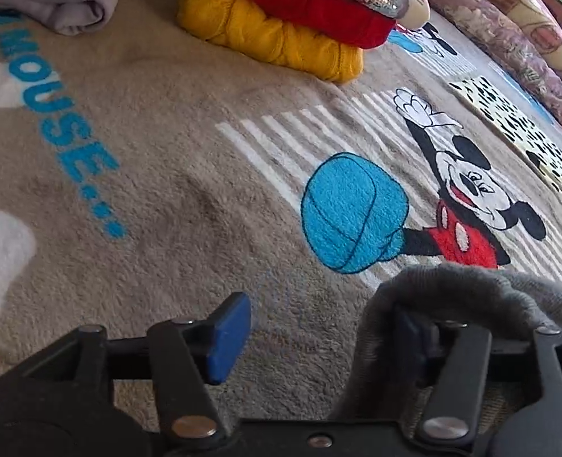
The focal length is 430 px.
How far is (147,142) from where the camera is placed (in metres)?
0.240

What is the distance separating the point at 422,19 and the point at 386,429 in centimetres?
37.5

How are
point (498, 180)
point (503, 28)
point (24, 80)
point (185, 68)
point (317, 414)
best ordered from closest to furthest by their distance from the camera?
point (317, 414) < point (24, 80) < point (185, 68) < point (498, 180) < point (503, 28)

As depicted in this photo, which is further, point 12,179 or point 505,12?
point 505,12

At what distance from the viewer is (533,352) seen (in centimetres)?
8.0

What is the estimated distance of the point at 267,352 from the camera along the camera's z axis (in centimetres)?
19.2

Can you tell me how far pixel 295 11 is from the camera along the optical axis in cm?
33.8

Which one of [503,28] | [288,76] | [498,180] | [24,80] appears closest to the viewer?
[24,80]

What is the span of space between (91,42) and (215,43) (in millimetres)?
119

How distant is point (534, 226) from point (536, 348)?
0.416m

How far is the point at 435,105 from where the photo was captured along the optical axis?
517mm

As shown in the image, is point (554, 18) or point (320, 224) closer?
point (320, 224)

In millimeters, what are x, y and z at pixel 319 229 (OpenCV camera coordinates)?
(23, 1, 260)

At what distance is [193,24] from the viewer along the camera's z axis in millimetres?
330

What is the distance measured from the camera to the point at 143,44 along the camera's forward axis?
29.8 centimetres

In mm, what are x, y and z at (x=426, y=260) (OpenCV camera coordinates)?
(103, 23, 290)

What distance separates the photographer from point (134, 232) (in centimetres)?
19.9

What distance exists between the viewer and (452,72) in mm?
708

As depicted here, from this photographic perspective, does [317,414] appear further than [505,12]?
No

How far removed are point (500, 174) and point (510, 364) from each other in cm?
45.6

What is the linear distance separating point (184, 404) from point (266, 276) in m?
0.150

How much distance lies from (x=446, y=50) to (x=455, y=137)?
46.3cm

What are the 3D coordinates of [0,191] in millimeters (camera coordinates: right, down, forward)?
(-137, -16, 174)
